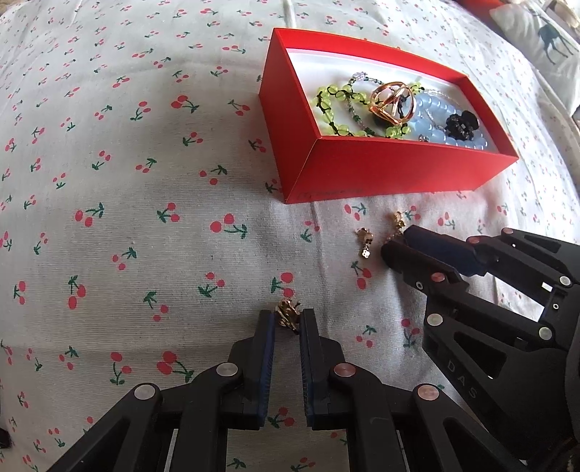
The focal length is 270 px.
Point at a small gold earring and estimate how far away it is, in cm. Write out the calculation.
Position in the image: (365, 235)
Opposite edges: (363, 227), (369, 256)
Size in the image = sqrt((369 - 363)^2 + (256 - 227)^2) = 30 px
Real size: about 1.8 cm
Depth = focal length * real size / size in the image = 270 * 1.8 / 30 = 16.2 cm
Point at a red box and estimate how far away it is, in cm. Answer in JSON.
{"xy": [319, 166], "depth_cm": 11.8}
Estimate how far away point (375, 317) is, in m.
0.138
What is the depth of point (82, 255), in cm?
11.1
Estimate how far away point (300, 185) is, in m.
0.133
